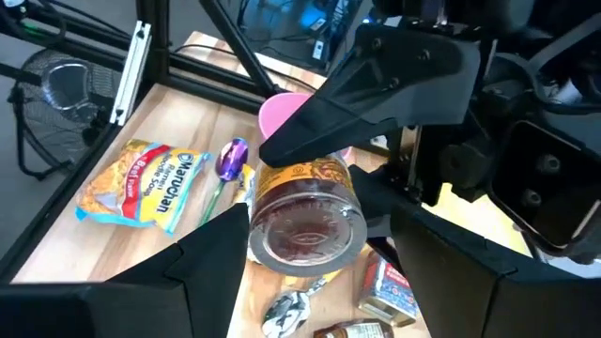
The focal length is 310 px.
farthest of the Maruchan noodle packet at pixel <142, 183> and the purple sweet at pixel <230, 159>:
the purple sweet
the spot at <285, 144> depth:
11.4 cm
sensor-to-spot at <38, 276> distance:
31.1 cm
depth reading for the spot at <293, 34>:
221.2 cm
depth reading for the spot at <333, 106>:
12.1 cm
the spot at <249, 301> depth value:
36.0 cm
